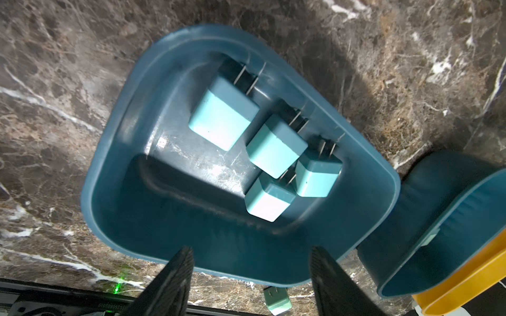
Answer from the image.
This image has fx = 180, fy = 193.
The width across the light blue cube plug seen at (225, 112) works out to 4.0 cm.
